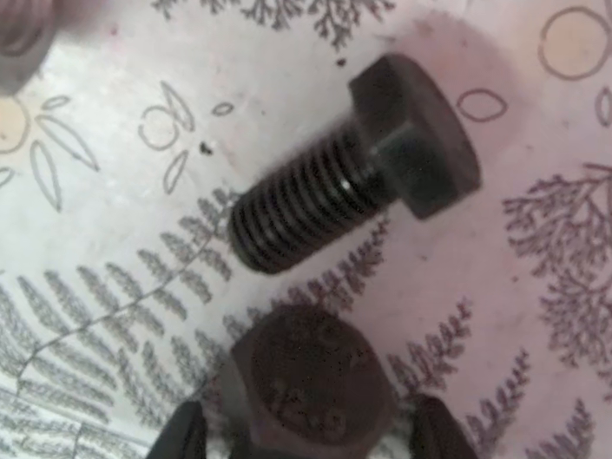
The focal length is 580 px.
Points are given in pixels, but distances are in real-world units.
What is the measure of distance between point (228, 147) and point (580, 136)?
0.049 metres

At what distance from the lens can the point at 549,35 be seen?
73 mm

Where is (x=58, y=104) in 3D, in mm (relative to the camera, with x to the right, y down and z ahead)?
(-36, -17, 83)

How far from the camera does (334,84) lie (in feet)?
0.256

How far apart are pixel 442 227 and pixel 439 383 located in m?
0.027

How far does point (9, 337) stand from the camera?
103mm

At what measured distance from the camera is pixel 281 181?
0.076 metres

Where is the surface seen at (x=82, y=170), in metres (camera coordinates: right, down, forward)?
(-0.033, -0.009, 0.087)

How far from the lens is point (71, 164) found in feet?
0.285

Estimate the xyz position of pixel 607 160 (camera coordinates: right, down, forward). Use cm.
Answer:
(4.2, -0.9, 8.0)

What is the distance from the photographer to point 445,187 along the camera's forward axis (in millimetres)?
65

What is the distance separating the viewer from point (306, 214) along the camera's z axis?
7.4cm

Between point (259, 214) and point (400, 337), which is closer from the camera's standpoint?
point (259, 214)

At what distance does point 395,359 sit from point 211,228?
0.035 m

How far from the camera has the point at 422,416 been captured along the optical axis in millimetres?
95

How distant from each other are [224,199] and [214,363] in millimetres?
28

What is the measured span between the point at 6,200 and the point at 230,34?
1.71 inches

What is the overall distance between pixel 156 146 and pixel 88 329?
3.4 cm

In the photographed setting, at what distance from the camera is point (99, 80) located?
80 millimetres
